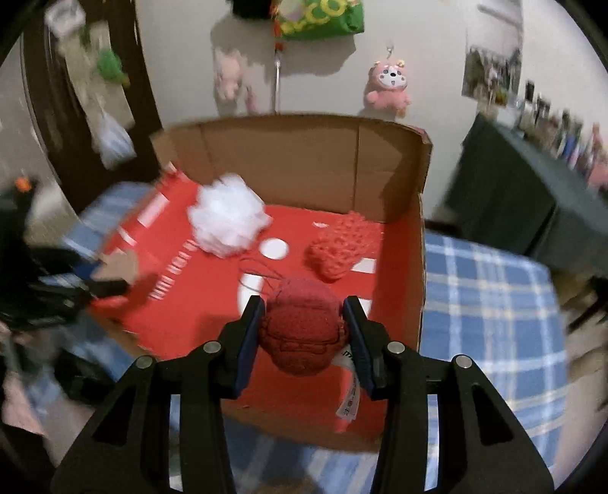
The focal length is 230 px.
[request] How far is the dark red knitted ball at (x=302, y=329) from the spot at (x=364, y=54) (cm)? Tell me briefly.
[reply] Around 108.0 centimeters.
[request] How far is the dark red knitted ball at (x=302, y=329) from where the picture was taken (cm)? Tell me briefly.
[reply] It's roughly 9.7 centimeters from the lens.
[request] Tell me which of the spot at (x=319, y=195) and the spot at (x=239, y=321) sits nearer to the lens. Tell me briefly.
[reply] The closer one is the spot at (x=239, y=321).
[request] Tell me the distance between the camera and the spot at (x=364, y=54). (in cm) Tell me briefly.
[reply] Approximately 72.9 centimeters.
